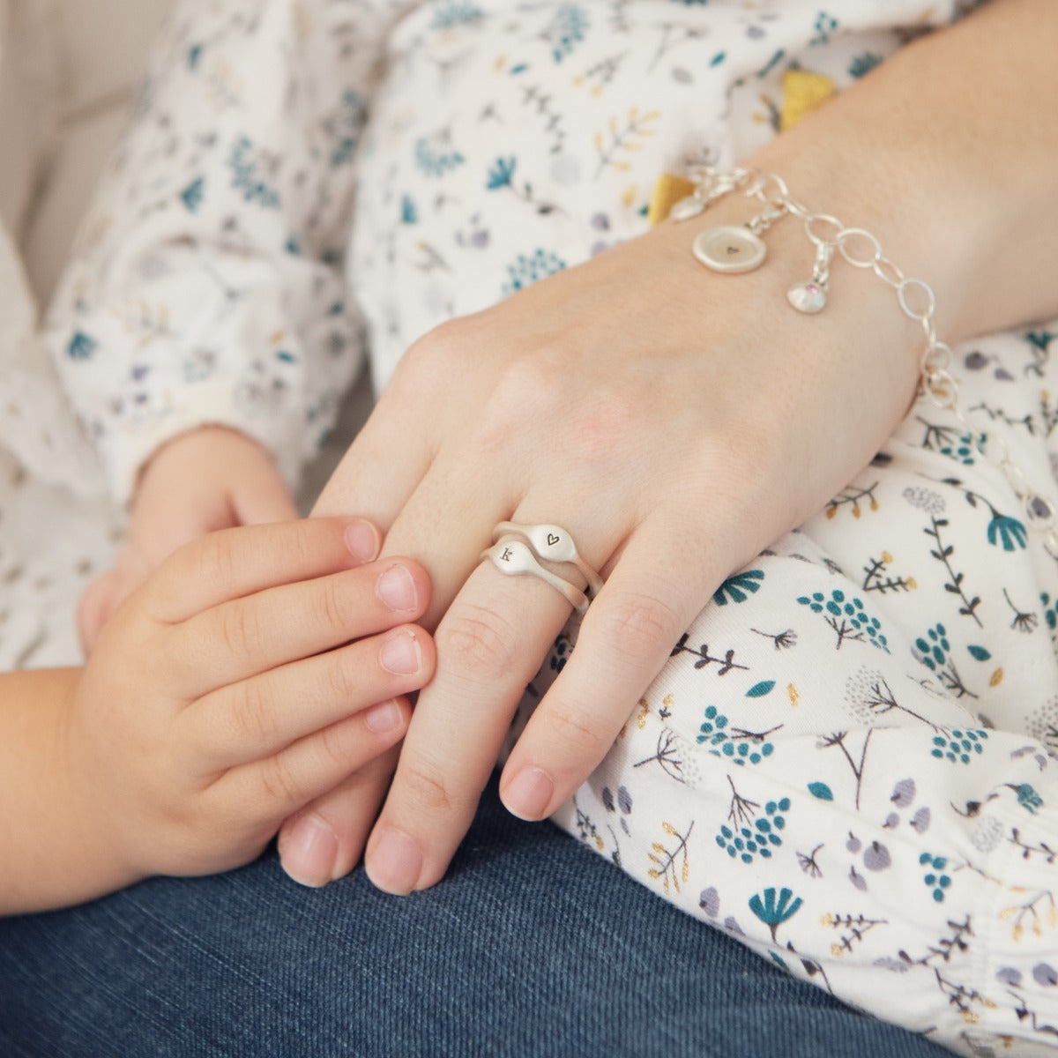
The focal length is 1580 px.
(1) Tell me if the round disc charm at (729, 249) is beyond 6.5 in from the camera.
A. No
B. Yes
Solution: B
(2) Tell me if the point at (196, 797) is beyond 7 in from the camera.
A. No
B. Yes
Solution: B
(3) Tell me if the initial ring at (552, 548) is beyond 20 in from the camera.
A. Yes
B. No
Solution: B
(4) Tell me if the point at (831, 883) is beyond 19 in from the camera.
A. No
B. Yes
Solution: A
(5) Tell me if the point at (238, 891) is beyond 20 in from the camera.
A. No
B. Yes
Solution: A
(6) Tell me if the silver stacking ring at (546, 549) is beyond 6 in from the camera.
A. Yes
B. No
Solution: A
